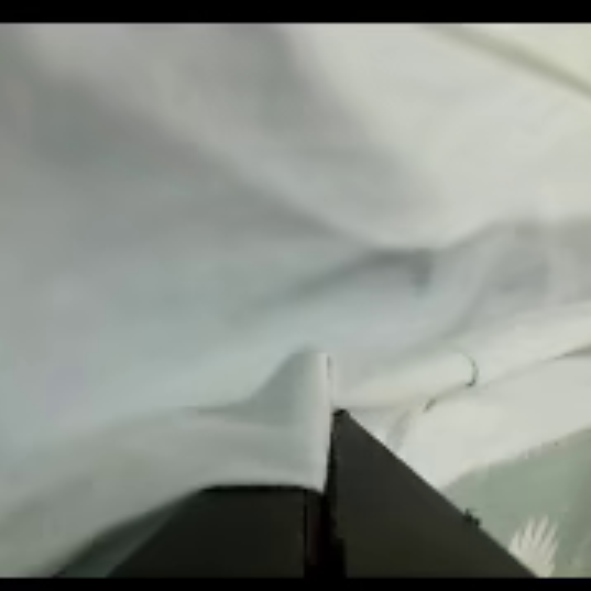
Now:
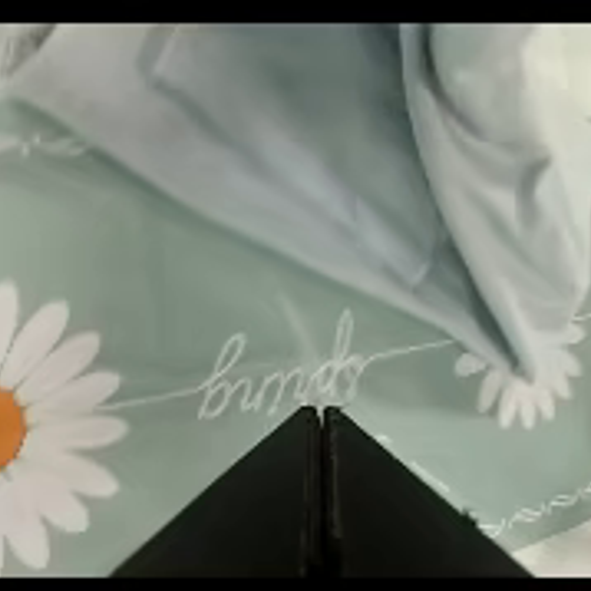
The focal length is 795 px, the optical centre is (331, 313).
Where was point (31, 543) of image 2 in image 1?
out of view
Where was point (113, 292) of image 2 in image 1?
out of view
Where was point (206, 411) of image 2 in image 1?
out of view
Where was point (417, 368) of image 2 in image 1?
out of view
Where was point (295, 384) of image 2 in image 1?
out of view
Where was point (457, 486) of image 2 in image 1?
out of view
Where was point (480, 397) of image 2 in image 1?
out of view
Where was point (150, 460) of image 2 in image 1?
out of view
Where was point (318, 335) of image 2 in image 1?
out of view
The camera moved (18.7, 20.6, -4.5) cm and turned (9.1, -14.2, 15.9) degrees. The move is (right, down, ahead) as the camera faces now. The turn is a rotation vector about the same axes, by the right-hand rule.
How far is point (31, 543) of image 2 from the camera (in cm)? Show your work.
Match in image 1: out of view, so can't triangulate
Depth ≈ 30.8 cm
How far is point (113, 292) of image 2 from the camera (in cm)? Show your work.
Match in image 1: out of view, so can't triangulate
Depth ≈ 33.4 cm
